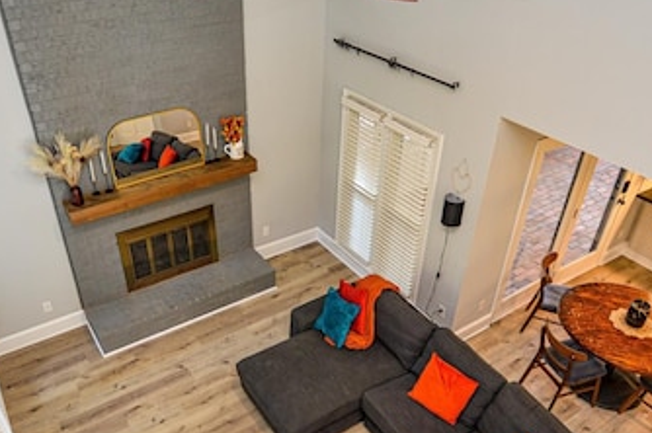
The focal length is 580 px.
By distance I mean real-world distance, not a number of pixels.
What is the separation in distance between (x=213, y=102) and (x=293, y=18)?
1.22 metres

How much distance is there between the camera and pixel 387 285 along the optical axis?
568cm

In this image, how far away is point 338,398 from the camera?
4937 millimetres

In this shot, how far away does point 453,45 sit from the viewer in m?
4.96

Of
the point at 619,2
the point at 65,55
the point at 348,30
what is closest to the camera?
the point at 619,2

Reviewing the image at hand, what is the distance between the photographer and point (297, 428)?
15.4ft

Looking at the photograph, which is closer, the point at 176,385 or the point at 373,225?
the point at 176,385

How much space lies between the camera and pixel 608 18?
3876mm

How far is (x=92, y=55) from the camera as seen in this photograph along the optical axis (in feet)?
16.4

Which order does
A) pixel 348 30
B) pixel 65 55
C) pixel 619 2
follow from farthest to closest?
pixel 348 30
pixel 65 55
pixel 619 2

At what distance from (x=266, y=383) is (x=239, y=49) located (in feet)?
10.8

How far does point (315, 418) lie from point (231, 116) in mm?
3189

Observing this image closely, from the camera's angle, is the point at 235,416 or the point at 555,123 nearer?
the point at 555,123

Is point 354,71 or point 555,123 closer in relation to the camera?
point 555,123

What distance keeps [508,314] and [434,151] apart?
2275 millimetres

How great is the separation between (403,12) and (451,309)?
289 cm

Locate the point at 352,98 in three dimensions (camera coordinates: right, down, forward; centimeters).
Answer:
(26, -125, 627)

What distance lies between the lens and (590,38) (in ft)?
13.1

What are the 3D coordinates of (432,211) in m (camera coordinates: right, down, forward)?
(1.02, -0.04, 5.73)

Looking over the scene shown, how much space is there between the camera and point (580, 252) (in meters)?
7.16

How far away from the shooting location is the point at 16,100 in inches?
190

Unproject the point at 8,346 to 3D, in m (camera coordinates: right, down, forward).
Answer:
(-3.28, 1.34, 5.66)

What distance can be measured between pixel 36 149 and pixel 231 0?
2292 mm
